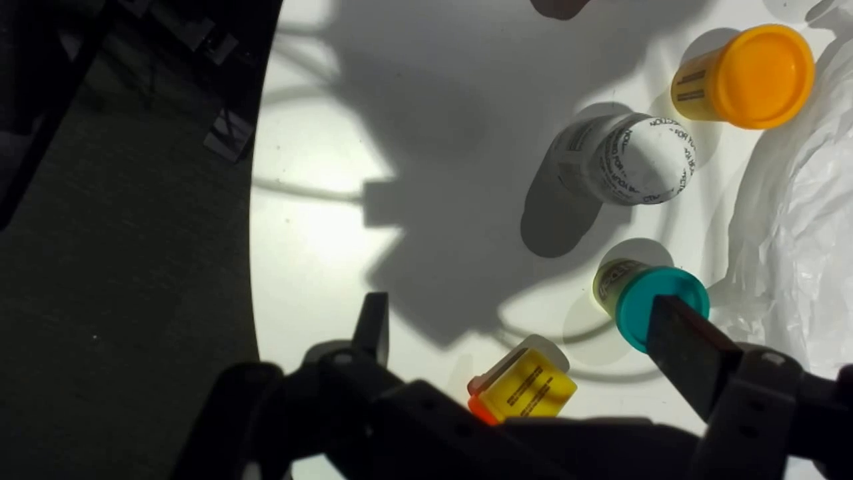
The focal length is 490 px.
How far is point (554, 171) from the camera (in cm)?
30.7
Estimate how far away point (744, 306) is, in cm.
29.9
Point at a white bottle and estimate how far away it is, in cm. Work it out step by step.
Location: (623, 155)
Edge pixels: (620, 115), (626, 204)
Span in pixels = sqrt((626 - 620)^2 + (204 - 115)^2) = 89 px
Physical span ≈ 4.4 cm
Depth = focal length * physical span / span in pixels = 490 * 4.4 / 89 = 24.2 cm
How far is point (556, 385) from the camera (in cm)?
29.2
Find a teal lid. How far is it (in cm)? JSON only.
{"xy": [664, 281], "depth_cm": 26.9}
